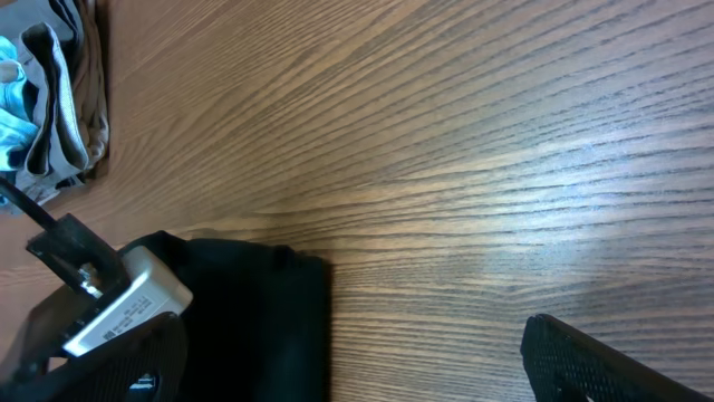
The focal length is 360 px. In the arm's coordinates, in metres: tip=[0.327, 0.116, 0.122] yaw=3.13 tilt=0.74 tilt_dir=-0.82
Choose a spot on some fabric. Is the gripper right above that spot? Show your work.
Fabric: pixel (257, 314)
Going straight down, the gripper lands at: (476, 277)
Gap right in the image ≈ -0.146 m
Gap up in the image ≈ -0.035 m
Image right, in the arm's axes = (cos(yaw), sin(yaw)) = (cos(3.13), sin(3.13)) = (-1.000, 0.012)
Image up, in the arm's axes = (-sin(yaw), cos(yaw)) = (-0.012, -1.000)
Move = gap right * image right + gap up * image up = -0.146 * (-1.000, 0.012) + (-0.035) * (-0.012, -1.000) = (0.146, 0.033) m
Goal = tip + move = (0.327, 0.116) + (0.146, 0.033) = (0.473, 0.149) m
Length of the move = sqrt(0.146^2 + 0.033^2) = 0.150 m
Lined up (within 0.02 m)? 0.150 >= 0.02, so no
